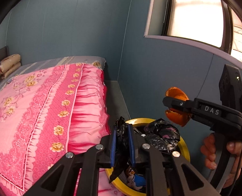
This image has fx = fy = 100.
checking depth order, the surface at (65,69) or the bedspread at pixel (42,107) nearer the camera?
the bedspread at pixel (42,107)
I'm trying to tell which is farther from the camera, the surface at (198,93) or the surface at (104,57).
the surface at (104,57)
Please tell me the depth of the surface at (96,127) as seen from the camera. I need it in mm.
about 364mm
